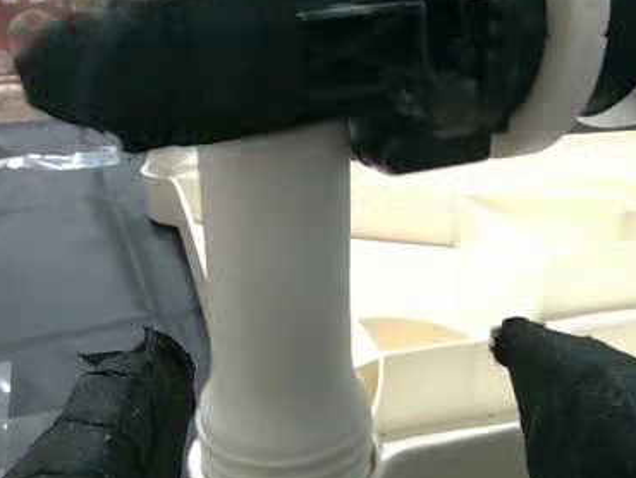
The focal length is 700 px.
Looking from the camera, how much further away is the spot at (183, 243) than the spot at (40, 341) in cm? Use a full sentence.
The difference in camera distance, the spot at (183, 243) minus the spot at (40, 341), is 9.6 centimeters.

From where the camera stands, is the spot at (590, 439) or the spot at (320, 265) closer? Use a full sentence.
For the spot at (590, 439) versus the spot at (320, 265), closer to the camera is the spot at (590, 439).

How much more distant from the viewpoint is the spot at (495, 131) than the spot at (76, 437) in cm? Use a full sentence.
The depth of the spot at (495, 131) exceeds that of the spot at (76, 437) by 8.1 centimeters.

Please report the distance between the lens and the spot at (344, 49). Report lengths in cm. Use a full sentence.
The spot at (344, 49) lies at roughly 12.0 centimeters from the camera.

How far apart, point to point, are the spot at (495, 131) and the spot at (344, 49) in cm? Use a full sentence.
A straight line from the spot at (495, 131) to the spot at (344, 49) would be 4.8 centimeters long.

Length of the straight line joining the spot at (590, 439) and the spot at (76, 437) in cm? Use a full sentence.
The distance from the spot at (590, 439) to the spot at (76, 437) is 5.6 centimeters.

